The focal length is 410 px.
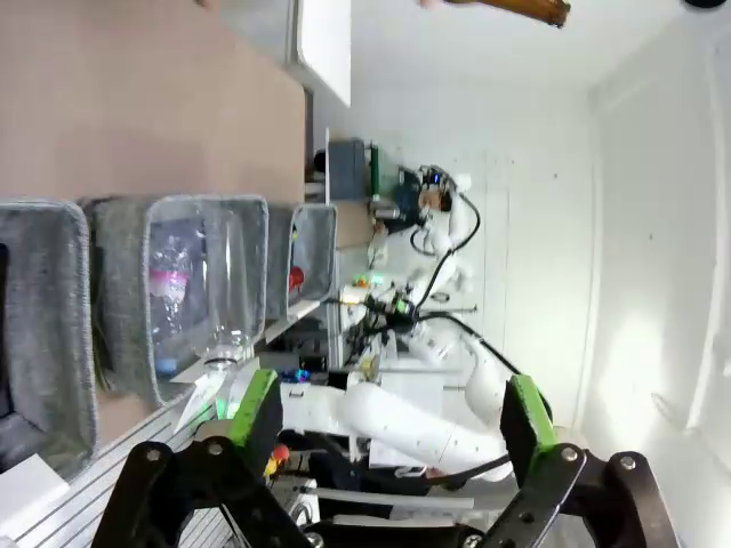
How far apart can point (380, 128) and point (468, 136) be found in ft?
2.89

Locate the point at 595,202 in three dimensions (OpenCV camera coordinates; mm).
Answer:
(2257, -944, 3714)

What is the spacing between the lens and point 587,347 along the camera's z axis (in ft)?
13.03

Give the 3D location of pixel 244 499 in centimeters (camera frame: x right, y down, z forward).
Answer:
(-2.9, 4.6, 8.2)

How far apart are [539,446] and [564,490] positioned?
16 millimetres

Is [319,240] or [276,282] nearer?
[276,282]

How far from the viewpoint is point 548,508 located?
0.08m

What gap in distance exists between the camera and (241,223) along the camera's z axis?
0.71 meters

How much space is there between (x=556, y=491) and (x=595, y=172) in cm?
440.7

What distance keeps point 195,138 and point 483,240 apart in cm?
363.6

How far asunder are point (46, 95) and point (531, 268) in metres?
4.11

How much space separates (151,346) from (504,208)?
390.4 centimetres

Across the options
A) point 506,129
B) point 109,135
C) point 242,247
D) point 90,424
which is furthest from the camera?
point 506,129

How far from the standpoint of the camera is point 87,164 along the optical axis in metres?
0.37

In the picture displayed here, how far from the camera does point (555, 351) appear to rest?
4.03 meters

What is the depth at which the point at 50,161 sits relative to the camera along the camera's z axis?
322mm

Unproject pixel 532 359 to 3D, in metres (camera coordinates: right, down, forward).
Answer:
(1.668, 0.668, 4.074)

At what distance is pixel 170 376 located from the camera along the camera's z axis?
1.678 ft

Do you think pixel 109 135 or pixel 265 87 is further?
pixel 265 87

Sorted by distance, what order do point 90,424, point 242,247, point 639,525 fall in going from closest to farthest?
point 639,525 → point 90,424 → point 242,247

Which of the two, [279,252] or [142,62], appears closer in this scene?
[142,62]

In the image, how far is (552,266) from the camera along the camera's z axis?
12.749ft

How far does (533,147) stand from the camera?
3710mm
